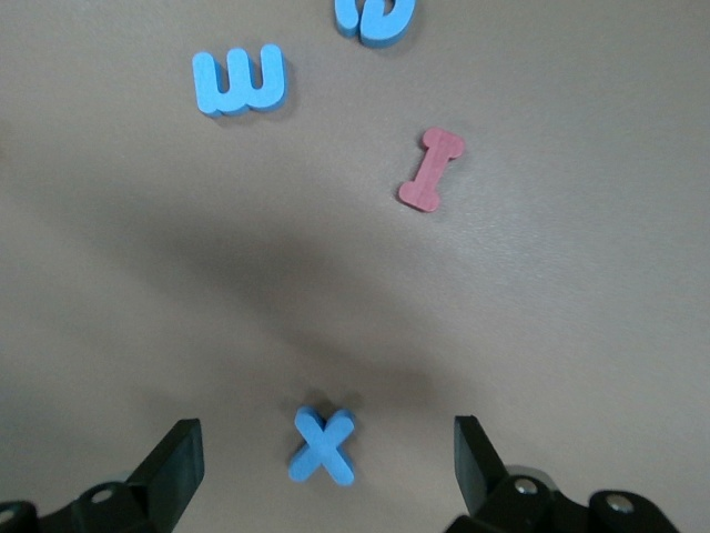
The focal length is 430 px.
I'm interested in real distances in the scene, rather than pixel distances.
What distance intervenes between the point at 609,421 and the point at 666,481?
3.7 cm

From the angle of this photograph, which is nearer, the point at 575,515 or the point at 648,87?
the point at 575,515

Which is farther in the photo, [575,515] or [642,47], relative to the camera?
[642,47]

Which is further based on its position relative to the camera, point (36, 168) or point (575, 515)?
point (36, 168)

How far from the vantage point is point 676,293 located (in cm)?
17.9

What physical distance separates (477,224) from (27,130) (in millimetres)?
195

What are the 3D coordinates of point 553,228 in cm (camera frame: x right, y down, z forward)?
(8.1, -1.7, 17.8)

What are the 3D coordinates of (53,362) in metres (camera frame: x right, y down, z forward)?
(-0.137, 0.042, 0.191)

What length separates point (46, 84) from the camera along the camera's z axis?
0.179 m

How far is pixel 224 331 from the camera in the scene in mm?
187

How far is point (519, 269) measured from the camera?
0.180 m

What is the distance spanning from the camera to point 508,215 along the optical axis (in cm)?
17.8

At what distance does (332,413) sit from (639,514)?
0.121 metres

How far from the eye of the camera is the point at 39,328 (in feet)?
0.624

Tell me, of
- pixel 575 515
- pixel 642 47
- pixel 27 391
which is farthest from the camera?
pixel 27 391

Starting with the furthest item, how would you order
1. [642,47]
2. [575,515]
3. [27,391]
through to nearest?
[27,391] → [642,47] → [575,515]

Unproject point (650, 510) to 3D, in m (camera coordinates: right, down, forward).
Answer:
(0.064, 0.053, 0.093)

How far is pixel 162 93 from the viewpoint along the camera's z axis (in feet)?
0.583

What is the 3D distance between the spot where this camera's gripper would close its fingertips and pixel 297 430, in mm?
33

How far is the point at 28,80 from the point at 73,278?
0.085 metres

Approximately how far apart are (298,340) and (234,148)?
0.086 m

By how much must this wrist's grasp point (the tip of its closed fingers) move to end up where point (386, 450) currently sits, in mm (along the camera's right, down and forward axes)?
(24, 21, 26)

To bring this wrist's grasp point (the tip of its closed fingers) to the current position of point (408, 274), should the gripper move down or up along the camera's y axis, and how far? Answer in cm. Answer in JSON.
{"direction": "up", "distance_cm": 5.7}

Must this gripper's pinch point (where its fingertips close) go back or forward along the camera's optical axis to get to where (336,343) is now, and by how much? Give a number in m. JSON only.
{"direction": "forward", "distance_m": 0.022}

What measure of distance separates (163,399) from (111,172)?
10.2cm

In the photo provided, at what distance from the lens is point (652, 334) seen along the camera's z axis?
18.1 centimetres

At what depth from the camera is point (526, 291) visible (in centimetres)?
18.1
